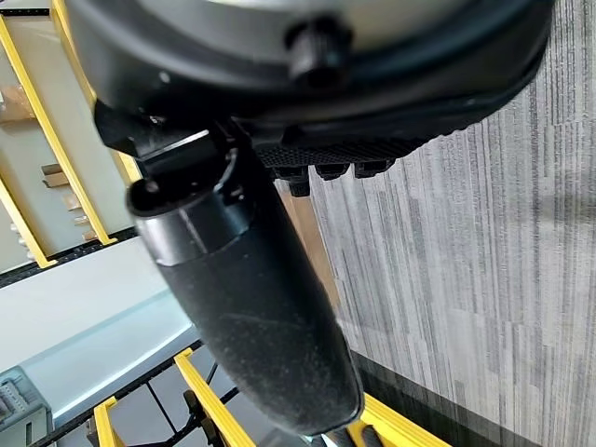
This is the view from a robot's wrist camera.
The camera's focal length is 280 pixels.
Along the camera's viewing axis, the spot at pixel (479,389) is 80.8 centimeters out.
Along the camera's viewing axis, the spot at pixel (385,329) is 101.3 centimeters out.
Along the camera's viewing axis, the spot at pixel (247,331) is 6.5 centimeters out.
